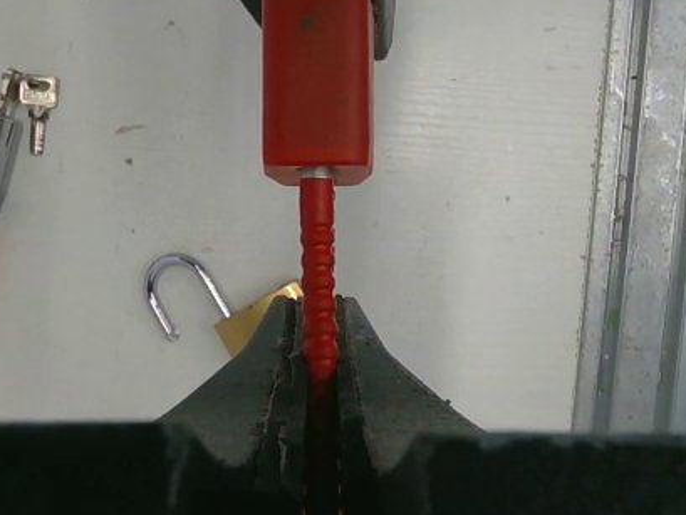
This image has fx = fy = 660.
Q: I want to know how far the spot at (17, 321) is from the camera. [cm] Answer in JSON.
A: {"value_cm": 34.4}
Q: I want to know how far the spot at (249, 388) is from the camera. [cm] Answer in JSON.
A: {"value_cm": 9.1}
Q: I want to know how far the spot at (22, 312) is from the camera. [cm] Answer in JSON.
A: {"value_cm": 34.3}
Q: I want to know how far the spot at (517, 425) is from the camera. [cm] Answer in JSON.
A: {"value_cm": 33.9}
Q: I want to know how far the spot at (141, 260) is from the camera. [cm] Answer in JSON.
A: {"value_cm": 33.7}
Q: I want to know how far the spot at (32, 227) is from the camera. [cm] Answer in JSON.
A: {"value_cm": 33.8}
